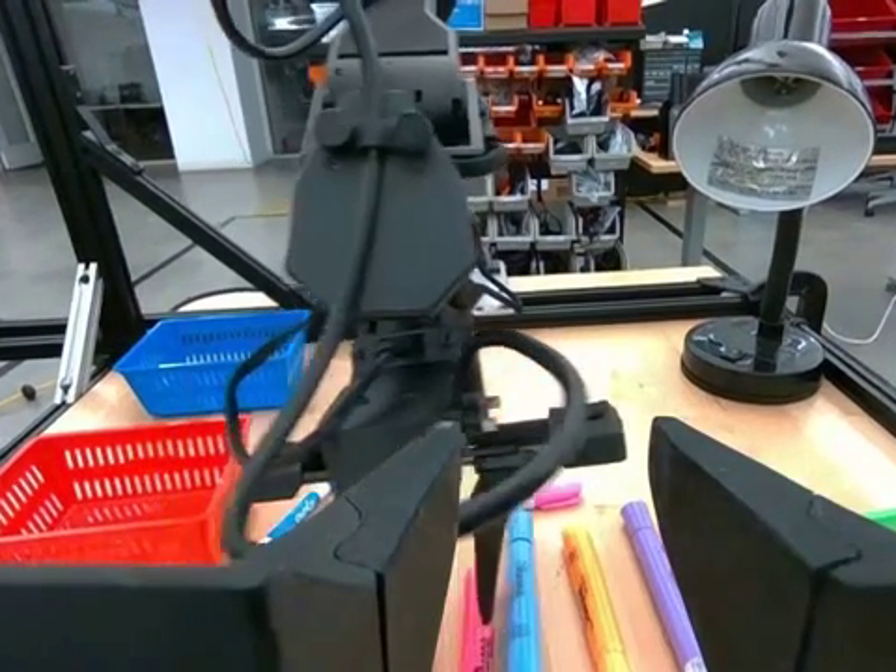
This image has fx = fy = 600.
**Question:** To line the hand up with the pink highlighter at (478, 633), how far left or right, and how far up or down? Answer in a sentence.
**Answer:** Translate 1.8 cm to the left and 20.4 cm down.

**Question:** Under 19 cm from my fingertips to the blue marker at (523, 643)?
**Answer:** No

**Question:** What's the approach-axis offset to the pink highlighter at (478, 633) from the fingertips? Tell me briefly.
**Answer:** 14.8 cm in the pointing direction.

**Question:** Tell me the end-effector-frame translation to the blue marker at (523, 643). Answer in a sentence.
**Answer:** Using the gripper's own axes, the move from the fingertips to the blue marker at (523, 643) is 0.5 cm to the right, 19.7 cm down and 13.6 cm forward.

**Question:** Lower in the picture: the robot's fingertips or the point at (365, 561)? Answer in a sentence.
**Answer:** In the picture, the point at (365, 561) appears lower than the robot's fingertips.

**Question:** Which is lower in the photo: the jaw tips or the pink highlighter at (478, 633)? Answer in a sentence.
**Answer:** In the photo, the pink highlighter at (478, 633) appears lower than the jaw tips.

